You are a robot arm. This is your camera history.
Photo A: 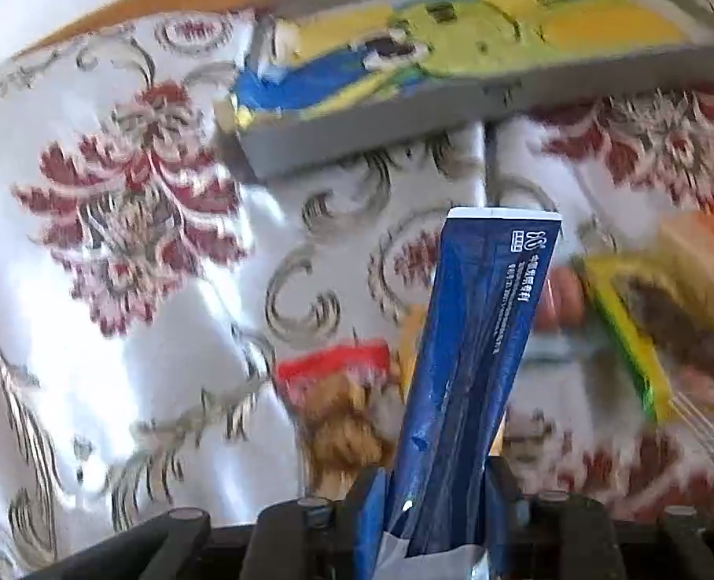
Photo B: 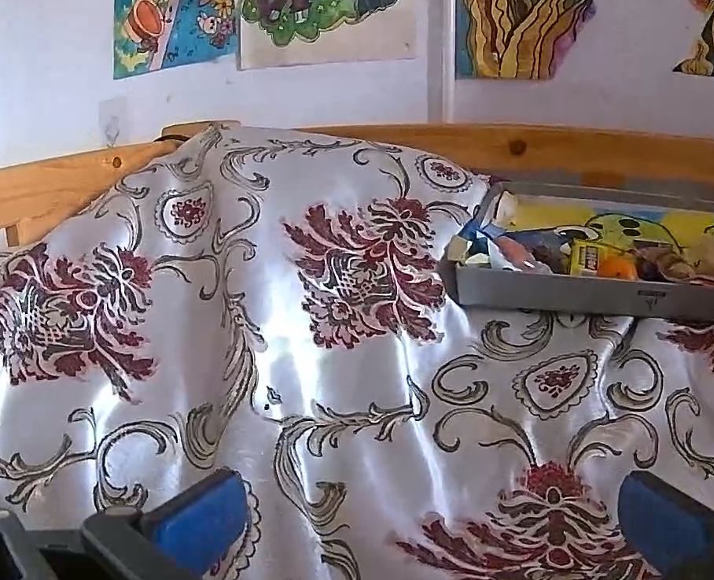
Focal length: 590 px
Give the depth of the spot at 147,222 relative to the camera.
about 503 millimetres
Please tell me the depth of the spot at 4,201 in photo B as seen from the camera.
about 482 millimetres
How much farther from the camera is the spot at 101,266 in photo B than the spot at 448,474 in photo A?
284 millimetres
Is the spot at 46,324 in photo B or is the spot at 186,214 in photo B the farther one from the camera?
the spot at 186,214 in photo B
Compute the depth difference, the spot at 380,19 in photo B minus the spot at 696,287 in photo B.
about 325 millimetres
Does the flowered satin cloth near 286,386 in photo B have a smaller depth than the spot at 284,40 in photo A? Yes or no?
yes
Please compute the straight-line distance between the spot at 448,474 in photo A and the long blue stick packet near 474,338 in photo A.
about 44 millimetres
